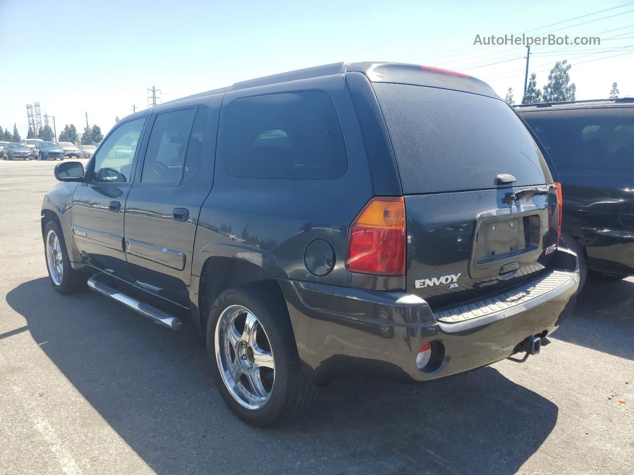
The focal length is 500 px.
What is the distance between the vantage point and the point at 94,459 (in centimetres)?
262

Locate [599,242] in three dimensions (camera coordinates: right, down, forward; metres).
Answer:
(2.58, 0.04, 4.61)

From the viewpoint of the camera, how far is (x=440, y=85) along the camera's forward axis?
2928mm

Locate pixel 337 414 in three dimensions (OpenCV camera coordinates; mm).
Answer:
(125, 1076, 3055)

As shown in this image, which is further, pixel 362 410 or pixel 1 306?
pixel 1 306

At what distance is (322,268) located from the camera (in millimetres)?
2420

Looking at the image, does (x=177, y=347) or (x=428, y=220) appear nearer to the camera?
(x=428, y=220)

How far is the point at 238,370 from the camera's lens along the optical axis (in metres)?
3.07

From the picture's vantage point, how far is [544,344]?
9.81 feet

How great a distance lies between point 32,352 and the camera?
398 cm

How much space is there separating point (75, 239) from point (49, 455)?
9.21 ft

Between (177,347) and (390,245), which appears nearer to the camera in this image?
(390,245)

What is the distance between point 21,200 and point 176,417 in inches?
551

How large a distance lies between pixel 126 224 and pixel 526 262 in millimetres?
2950

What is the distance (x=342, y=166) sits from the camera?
2455 millimetres

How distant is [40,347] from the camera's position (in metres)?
4.08

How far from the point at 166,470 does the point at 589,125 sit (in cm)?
475

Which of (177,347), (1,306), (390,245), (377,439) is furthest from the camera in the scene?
(1,306)

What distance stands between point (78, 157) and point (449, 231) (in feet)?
175

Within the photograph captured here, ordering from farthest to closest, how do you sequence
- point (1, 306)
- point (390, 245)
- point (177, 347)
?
point (1, 306) → point (177, 347) → point (390, 245)

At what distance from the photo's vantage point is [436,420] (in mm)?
2984

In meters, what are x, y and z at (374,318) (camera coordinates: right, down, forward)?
(0.26, 0.37, 2.26)

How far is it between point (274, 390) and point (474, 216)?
1.40m
